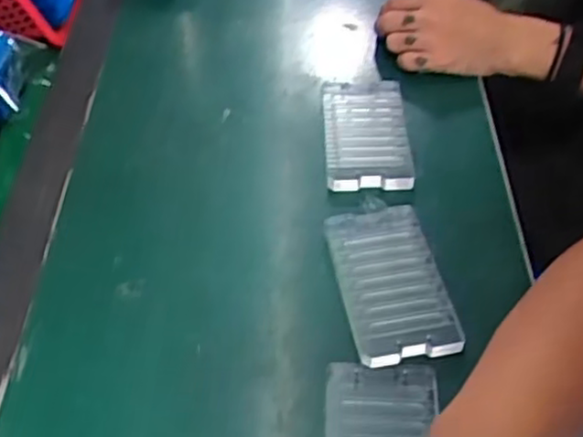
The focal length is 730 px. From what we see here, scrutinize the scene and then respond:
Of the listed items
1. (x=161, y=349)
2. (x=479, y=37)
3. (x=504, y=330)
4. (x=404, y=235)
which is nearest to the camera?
(x=504, y=330)

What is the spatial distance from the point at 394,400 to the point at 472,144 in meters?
0.26

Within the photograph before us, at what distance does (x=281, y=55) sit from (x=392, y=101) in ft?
0.40

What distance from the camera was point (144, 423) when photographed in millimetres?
444

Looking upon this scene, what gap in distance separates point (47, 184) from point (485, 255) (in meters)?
0.35

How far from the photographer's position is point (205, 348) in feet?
1.58

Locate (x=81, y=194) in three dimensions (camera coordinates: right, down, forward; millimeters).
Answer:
(-166, -19, 582)

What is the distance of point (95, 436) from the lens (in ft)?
1.44

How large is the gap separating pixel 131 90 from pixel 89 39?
10.5cm

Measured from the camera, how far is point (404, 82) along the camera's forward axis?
26.46 inches

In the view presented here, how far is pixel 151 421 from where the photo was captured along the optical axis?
446 millimetres

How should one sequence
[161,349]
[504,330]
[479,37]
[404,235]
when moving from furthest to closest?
[479,37]
[404,235]
[161,349]
[504,330]

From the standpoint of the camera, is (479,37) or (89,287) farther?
(479,37)

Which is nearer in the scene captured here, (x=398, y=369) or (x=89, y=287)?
(x=398, y=369)

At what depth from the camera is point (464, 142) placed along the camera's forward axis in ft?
2.01

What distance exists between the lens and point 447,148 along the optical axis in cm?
60.6

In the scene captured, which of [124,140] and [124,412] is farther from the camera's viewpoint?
[124,140]

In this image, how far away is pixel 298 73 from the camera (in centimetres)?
67.6

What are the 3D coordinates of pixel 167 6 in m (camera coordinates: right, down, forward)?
(-0.133, -0.227, 0.785)

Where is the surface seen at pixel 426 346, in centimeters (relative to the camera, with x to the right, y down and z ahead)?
(8.7, 8.2, 46.8)

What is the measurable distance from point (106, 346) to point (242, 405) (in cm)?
10.2

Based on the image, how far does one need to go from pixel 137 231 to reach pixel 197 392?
0.487 feet

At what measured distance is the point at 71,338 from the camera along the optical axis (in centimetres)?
48.8
